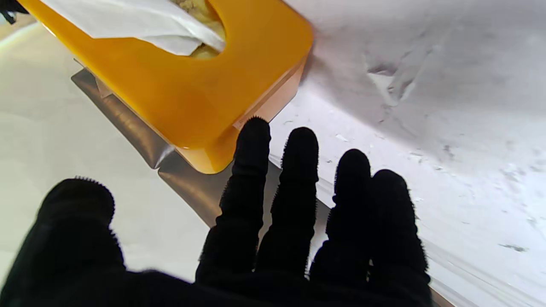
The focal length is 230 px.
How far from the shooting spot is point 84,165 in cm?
51.7

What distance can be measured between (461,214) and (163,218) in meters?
0.473

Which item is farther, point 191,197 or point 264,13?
point 191,197

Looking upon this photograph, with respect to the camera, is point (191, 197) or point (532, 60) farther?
point (191, 197)

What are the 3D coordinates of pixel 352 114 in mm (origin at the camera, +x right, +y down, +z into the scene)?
(66, -34, 186)

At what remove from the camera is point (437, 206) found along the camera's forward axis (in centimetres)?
20.2

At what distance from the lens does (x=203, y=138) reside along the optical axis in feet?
0.416

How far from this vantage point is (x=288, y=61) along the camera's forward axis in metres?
0.139

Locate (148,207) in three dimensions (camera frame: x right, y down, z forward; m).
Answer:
(-0.251, 0.102, 0.478)

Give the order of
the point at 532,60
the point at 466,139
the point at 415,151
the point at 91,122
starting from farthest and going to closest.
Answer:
1. the point at 91,122
2. the point at 415,151
3. the point at 466,139
4. the point at 532,60

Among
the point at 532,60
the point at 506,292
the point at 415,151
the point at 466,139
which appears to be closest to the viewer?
the point at 532,60

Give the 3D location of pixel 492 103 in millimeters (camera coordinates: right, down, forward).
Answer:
(104, -25, 107)

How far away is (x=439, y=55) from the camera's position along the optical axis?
0.353ft

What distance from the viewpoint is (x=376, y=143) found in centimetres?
19.4

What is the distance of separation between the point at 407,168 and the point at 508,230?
77 mm

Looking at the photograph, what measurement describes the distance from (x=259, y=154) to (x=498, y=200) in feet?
0.527

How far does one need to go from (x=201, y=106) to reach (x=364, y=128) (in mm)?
130

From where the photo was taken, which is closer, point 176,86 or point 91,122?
point 176,86

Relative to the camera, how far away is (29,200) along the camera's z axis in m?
0.481

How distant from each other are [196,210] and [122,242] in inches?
5.96

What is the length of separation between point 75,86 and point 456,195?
810mm

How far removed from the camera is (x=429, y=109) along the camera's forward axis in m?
0.133

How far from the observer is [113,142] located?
0.541m
